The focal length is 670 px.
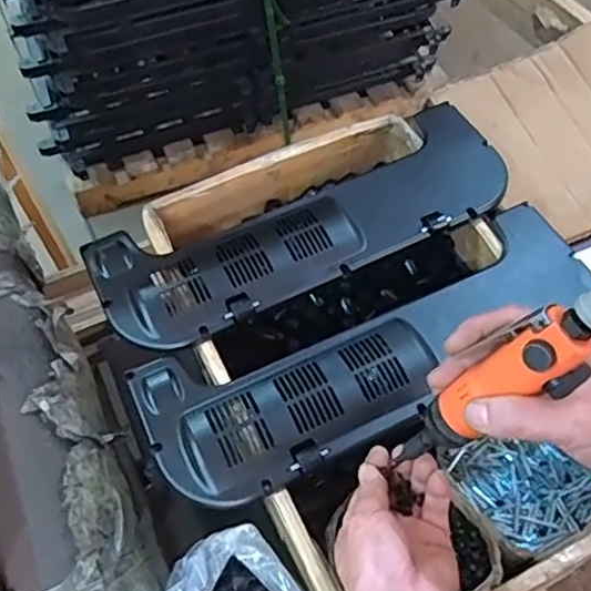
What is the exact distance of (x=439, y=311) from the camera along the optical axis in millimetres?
672

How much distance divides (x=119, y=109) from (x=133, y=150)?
0.368 ft

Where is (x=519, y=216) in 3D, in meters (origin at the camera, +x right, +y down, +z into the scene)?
(0.250, -0.088, 0.746)

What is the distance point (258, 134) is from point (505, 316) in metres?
1.402

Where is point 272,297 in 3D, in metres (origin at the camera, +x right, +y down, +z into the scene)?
(-0.024, 0.002, 0.680)

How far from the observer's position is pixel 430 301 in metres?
0.677

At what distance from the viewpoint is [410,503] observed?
0.560 metres

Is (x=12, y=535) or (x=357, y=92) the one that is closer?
(x=12, y=535)

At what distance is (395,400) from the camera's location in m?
0.629

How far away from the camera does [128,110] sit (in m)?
1.756

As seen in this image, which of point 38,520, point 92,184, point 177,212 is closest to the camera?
point 38,520

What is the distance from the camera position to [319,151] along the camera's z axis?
805 mm

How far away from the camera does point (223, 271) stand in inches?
27.11

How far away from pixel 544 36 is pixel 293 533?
0.810m

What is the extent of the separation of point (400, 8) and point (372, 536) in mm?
1628

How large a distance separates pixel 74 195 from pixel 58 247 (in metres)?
0.354

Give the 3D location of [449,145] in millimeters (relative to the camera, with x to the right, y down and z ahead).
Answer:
(185, -180, 799)

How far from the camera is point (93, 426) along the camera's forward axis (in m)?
0.648

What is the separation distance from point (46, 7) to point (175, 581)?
1.128 meters

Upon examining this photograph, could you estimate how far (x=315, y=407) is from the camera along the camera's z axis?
2.038 ft

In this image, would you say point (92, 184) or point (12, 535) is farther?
point (92, 184)

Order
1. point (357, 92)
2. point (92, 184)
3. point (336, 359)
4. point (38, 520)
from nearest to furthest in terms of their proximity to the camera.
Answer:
point (38, 520), point (336, 359), point (92, 184), point (357, 92)
